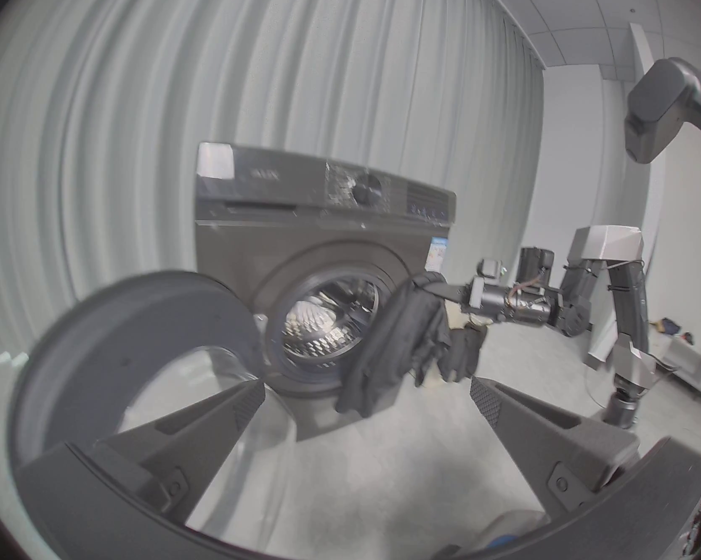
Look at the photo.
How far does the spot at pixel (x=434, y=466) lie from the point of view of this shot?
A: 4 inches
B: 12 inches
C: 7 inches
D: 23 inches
D: 23 inches
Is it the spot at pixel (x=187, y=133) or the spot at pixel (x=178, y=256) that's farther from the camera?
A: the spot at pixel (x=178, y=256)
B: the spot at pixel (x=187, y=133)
A: the spot at pixel (x=178, y=256)
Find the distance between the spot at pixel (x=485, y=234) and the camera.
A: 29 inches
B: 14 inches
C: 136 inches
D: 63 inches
D: 63 inches
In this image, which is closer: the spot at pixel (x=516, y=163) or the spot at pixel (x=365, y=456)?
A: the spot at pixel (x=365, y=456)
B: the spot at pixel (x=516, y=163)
A: the spot at pixel (x=365, y=456)
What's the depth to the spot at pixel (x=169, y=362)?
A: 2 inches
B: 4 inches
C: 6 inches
C: 6 inches
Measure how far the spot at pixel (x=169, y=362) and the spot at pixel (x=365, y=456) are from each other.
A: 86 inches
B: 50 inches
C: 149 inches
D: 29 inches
D: 29 inches
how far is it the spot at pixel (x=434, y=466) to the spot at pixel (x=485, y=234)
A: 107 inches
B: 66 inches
B: 66 inches
